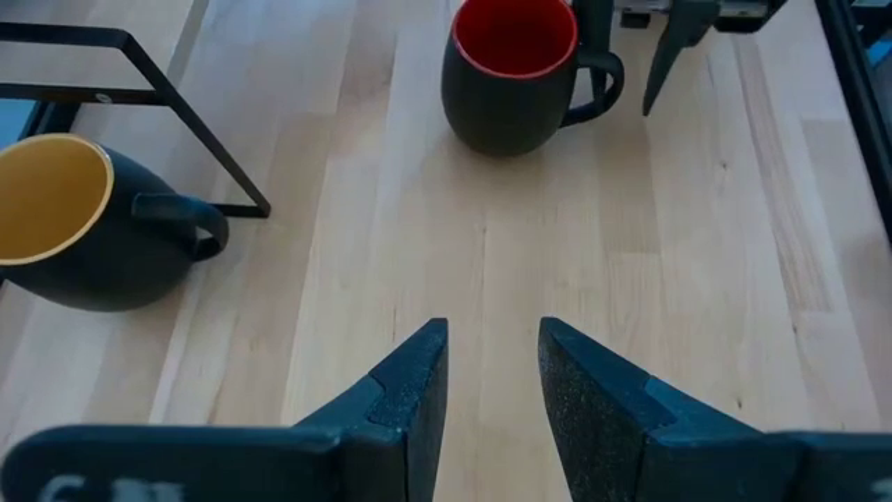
(1) Check whether the black mug at [101, 243] sits less than 0.15 metres away from the jaw tips. Yes or no?
Solution: No
